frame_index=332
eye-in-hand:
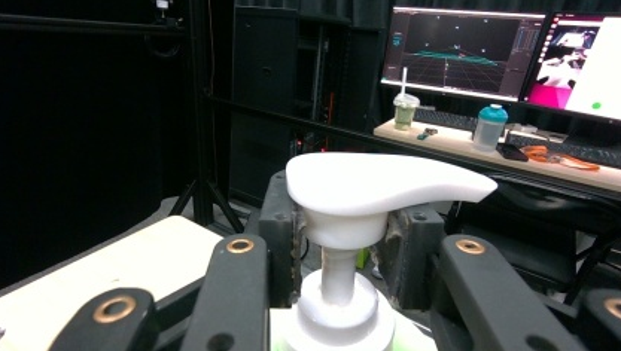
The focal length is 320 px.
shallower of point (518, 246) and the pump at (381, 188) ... The pump at (381, 188).
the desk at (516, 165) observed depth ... 3.4 feet.
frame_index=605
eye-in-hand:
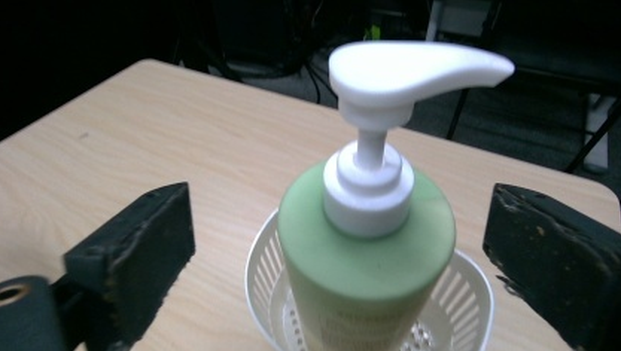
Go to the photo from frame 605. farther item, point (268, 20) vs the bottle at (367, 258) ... Point (268, 20).
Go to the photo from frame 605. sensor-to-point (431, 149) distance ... 1.4 feet.
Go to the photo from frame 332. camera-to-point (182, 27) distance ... 4.6 feet.
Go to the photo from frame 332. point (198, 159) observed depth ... 5.4 feet.
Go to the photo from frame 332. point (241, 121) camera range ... 5.9 feet.
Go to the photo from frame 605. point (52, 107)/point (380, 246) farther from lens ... Point (52, 107).
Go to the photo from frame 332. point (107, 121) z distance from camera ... 4.4 feet.
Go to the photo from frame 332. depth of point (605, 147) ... 4.0 feet.
